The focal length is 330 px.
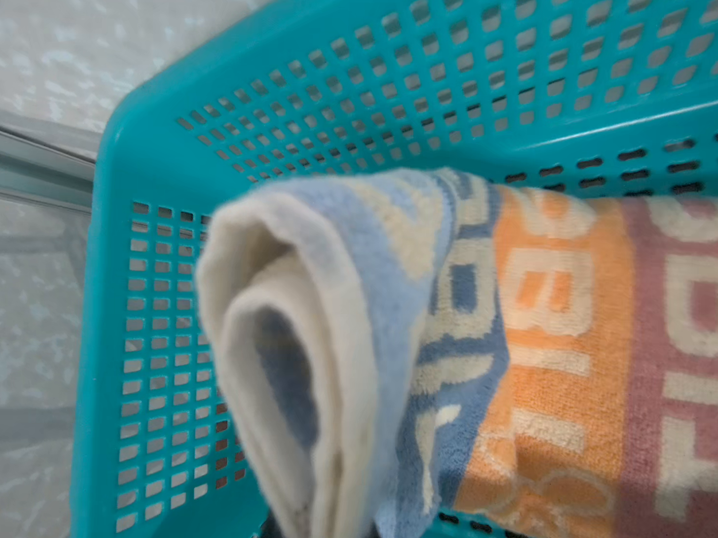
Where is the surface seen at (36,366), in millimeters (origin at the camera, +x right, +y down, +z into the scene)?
(-220, 62, 202)

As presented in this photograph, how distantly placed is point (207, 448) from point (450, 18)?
24.3 cm

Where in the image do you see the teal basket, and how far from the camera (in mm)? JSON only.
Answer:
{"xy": [362, 99], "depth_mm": 152}

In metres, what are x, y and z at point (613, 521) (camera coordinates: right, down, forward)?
(0.095, 0.089, 0.138)

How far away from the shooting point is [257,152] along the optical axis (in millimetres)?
187

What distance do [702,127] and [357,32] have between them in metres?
0.146

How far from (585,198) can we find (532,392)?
8.8cm

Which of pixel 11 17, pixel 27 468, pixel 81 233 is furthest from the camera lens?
pixel 81 233

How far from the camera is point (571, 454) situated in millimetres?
141

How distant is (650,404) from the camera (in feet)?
0.445

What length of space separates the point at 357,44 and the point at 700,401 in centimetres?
17.5

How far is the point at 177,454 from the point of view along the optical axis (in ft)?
0.615

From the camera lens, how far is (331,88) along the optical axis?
0.146 m

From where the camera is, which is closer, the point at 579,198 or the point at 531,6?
the point at 531,6

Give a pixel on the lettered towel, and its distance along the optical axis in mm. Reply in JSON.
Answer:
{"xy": [567, 349], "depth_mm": 145}

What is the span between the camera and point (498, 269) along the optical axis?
0.151 meters

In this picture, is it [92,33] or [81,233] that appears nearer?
[92,33]

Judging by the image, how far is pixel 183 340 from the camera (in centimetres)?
19.9

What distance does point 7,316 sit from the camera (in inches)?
7.47
